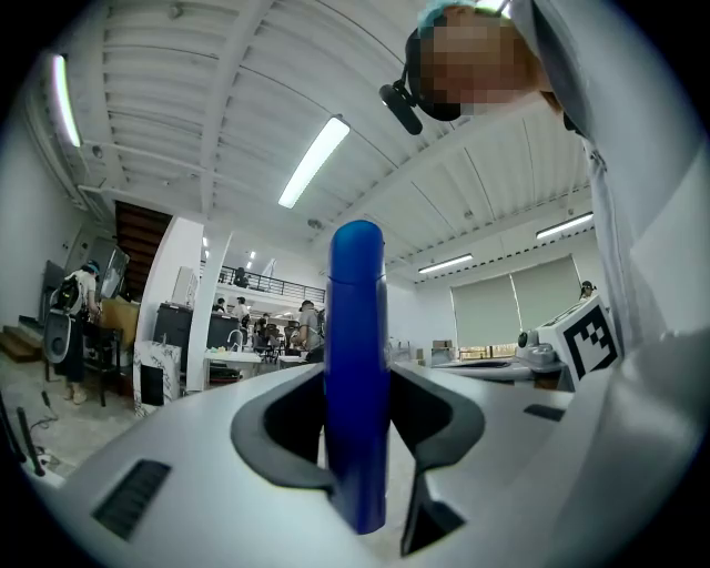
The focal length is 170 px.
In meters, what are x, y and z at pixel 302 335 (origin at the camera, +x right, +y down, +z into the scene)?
(-0.644, 0.628, 1.865)

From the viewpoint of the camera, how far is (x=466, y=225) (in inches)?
95.11

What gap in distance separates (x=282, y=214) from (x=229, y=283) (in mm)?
5698

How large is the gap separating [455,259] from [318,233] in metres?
2.518

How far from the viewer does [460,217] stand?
225.3 cm

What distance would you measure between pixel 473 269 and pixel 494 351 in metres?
2.196

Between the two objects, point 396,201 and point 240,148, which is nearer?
point 240,148

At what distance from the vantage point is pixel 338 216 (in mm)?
2352

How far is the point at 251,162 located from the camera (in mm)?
1439

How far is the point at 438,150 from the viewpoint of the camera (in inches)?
48.22

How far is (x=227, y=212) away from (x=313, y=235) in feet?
4.737

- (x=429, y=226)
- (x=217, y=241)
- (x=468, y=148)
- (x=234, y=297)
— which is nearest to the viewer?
(x=468, y=148)

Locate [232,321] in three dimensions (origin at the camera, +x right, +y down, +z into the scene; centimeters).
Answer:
(-180.4, 56.4, 206.5)

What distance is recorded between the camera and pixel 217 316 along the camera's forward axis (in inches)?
76.40

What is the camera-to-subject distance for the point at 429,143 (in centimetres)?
128.4

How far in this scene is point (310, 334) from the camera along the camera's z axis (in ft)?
6.172

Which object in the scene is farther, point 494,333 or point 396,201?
point 494,333
